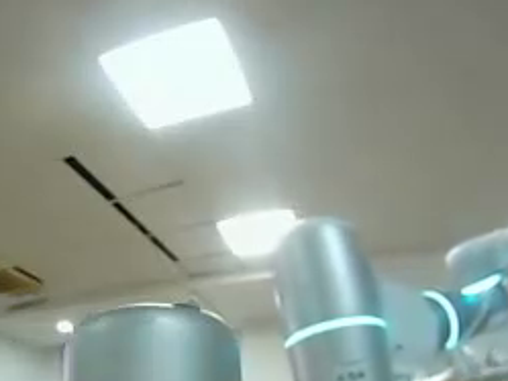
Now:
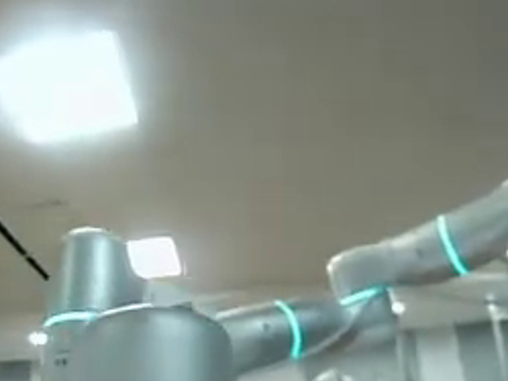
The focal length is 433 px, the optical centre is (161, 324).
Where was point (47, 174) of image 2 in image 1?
[166, 157]
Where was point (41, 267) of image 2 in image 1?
[166, 246]
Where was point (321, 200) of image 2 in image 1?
[432, 168]
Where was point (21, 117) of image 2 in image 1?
[136, 105]
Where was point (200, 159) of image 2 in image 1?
[314, 134]
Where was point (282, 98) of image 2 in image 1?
[387, 71]
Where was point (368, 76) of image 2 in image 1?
[465, 44]
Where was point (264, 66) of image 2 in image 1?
[365, 40]
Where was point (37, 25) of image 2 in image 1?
[141, 18]
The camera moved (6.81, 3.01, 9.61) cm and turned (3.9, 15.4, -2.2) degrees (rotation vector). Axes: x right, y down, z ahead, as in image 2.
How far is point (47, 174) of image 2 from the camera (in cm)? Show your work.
In image 1: (166, 157)
Lens distortion: too large to triangulate
Depth ≈ 246.9 cm
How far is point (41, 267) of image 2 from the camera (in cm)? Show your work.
In image 1: (166, 246)
Lens distortion: small
Without the rotation = (166, 246) rotated by (-3.9, -15.4, 2.2) degrees = (50, 272)
Disparity in x = 50 - 41 = 9 px, too small to triangulate
Depth ≈ 354.2 cm
